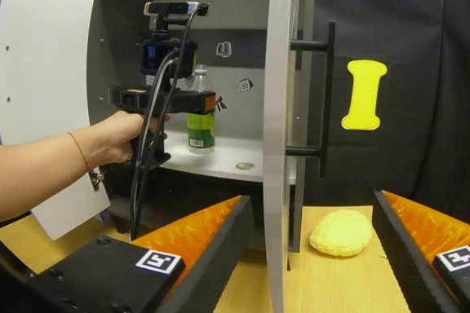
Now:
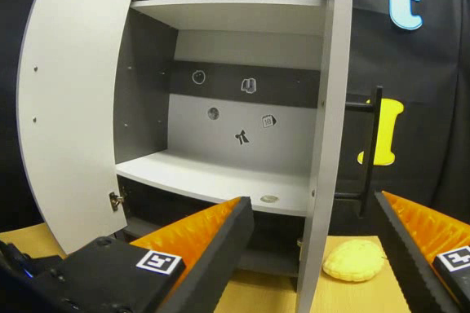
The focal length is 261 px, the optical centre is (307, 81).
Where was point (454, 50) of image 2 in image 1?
[437, 12]
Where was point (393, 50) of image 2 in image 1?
[375, 11]
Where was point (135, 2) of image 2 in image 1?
out of view
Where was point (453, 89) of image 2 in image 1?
[437, 52]
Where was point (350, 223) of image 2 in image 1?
[338, 192]
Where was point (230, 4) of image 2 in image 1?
out of view
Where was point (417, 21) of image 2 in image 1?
out of view
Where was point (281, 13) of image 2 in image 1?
out of view
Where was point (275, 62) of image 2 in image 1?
[249, 25]
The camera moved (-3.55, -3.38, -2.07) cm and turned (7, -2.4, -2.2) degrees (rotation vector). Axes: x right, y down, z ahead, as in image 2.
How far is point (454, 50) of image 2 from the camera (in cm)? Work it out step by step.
In image 1: (437, 12)
Lens distortion: too large to triangulate
Estimated depth: about 106.3 cm
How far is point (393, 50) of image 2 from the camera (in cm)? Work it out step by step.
In image 1: (375, 11)
Lens distortion: too large to triangulate
Estimated depth: about 106.7 cm
